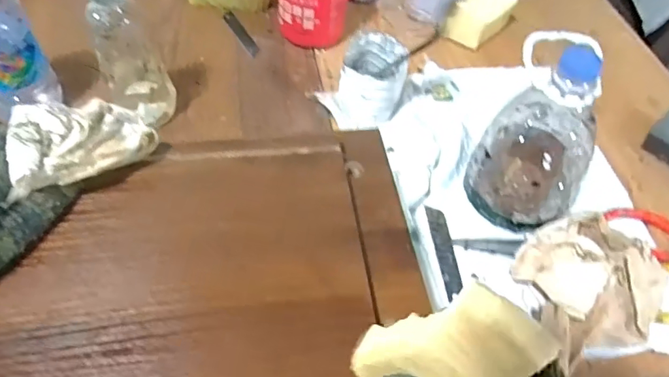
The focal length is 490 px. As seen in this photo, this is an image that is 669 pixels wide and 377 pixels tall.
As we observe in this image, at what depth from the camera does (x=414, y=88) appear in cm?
58.5

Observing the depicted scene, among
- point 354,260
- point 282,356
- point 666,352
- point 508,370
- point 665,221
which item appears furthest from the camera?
point 665,221

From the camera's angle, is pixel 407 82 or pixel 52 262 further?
pixel 407 82

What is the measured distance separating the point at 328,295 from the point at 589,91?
26.7cm

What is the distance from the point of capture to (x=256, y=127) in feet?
1.741

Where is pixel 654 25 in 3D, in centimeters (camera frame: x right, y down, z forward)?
(69.2, -35.1, 105.6)

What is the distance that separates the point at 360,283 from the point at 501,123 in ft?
0.777

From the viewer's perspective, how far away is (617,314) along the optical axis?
0.402 meters

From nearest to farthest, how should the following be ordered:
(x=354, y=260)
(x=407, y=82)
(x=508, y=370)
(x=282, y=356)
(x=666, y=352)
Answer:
(x=508, y=370) → (x=282, y=356) → (x=354, y=260) → (x=666, y=352) → (x=407, y=82)

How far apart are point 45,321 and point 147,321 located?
54 mm

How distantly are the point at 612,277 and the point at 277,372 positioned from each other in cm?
29.8

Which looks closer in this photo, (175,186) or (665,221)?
(175,186)

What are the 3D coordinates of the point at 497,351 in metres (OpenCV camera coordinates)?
(0.072, 0.072, 0.216)

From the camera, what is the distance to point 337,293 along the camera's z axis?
29.2cm

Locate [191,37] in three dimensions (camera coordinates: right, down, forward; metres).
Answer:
(-0.177, -0.186, 0.604)

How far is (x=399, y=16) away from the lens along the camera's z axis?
26.11 inches

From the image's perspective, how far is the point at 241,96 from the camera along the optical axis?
55.7 centimetres

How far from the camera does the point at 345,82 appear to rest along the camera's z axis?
0.511 meters

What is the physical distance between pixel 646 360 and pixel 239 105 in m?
0.458

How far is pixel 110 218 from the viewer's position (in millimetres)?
310

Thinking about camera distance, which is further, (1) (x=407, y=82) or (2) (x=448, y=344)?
(1) (x=407, y=82)

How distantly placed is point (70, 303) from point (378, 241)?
0.621ft

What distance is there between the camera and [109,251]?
11.65 inches
